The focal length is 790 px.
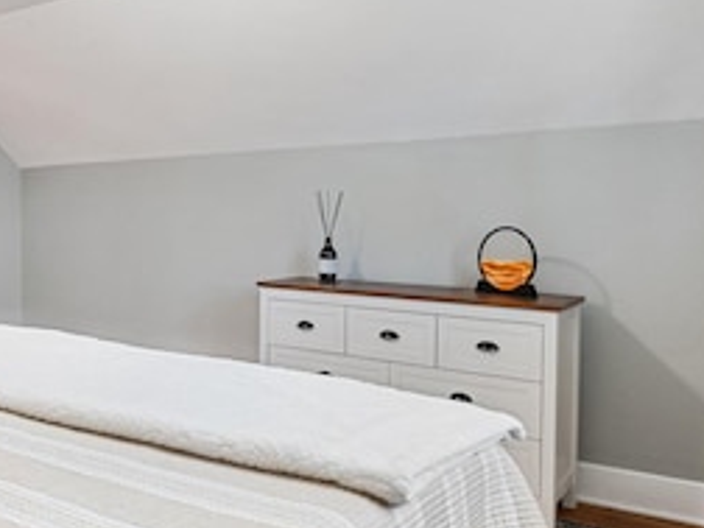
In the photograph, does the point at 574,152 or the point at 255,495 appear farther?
the point at 574,152

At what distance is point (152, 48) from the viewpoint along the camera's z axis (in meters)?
3.81

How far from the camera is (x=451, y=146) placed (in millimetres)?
3821

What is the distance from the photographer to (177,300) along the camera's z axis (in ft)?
15.1

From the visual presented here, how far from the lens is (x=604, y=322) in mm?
3584

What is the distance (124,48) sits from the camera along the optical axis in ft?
12.6

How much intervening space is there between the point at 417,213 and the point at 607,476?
1.33 metres

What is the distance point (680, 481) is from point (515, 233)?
1.12m

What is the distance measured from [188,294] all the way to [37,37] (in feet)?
5.53

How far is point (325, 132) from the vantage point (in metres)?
4.06

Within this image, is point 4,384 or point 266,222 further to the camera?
point 266,222

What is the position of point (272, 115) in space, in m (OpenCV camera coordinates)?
(-0.42, -0.76, 4.06)

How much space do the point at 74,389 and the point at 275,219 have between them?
278 cm

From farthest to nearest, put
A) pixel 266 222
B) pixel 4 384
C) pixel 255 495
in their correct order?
1. pixel 266 222
2. pixel 4 384
3. pixel 255 495

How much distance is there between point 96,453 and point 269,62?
9.02ft

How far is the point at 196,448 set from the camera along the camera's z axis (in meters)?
1.34

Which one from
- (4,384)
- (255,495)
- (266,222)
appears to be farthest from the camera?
(266,222)

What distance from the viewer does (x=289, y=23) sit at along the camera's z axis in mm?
3503

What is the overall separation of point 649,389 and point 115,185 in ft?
9.84

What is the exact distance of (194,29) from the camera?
3.63 metres

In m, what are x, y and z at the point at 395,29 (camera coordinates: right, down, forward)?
(0.15, -0.98, 3.41)

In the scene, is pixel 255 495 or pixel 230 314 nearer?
pixel 255 495

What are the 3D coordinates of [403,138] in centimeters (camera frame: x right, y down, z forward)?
(21, -60, 391)
